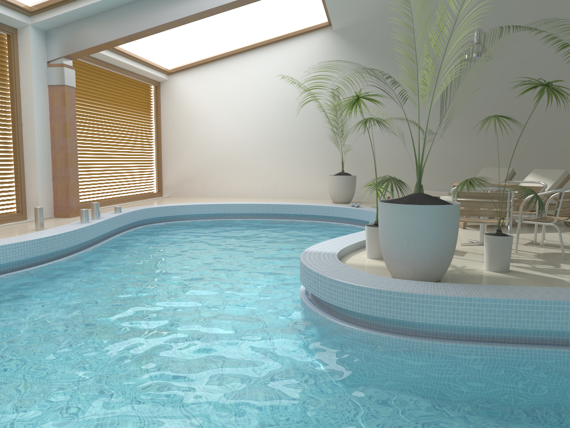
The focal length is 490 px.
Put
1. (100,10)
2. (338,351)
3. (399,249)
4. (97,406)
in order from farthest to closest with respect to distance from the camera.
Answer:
(100,10) → (399,249) → (338,351) → (97,406)

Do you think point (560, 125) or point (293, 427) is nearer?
point (293, 427)

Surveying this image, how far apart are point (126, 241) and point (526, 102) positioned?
31.1 feet

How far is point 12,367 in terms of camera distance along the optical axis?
2.95 meters

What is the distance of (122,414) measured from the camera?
7.93 ft

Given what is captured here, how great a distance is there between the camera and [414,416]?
2414 mm

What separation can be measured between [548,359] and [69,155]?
7.61 m

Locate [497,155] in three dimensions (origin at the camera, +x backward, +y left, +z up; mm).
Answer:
(-11737, -5049, 1383)

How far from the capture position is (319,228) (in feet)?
29.6

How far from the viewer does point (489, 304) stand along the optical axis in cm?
329

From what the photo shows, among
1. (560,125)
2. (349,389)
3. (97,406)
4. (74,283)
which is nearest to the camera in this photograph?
(97,406)

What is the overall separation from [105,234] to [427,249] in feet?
18.2

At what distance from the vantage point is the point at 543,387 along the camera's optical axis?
2724 millimetres

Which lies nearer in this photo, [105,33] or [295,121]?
[105,33]

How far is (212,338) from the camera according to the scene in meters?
3.45

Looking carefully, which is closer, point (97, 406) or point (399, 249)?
point (97, 406)

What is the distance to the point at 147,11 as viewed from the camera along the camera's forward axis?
7718mm

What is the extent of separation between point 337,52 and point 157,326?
995cm

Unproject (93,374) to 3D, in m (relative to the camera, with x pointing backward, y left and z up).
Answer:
(-2.86, 1.11, -0.93)

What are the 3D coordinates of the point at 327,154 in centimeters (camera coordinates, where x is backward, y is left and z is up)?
(-1241, -107, 149)

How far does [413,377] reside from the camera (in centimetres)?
284

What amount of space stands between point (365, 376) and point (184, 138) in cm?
1102

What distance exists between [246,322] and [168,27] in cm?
580
